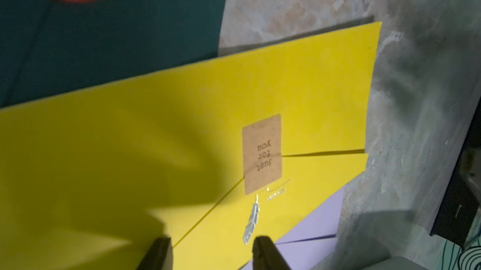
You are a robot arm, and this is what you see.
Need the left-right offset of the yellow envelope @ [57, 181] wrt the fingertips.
56mm left
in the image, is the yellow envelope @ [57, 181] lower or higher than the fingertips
higher
